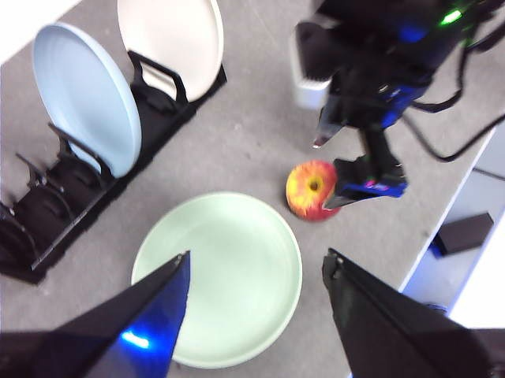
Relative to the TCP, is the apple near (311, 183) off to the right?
yes

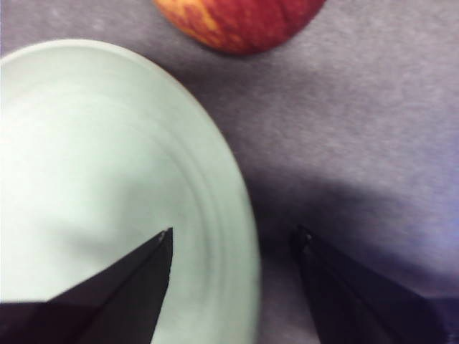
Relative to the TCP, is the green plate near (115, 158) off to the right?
no

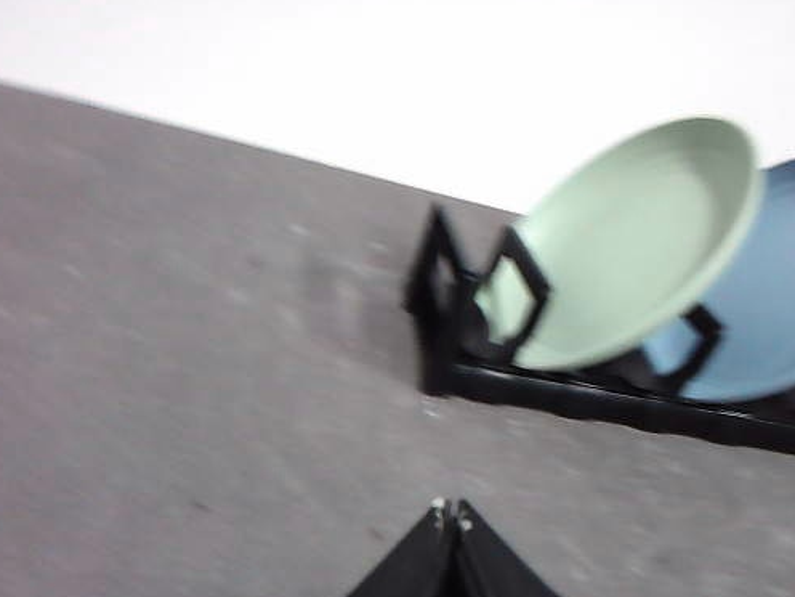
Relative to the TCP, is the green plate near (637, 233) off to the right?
yes

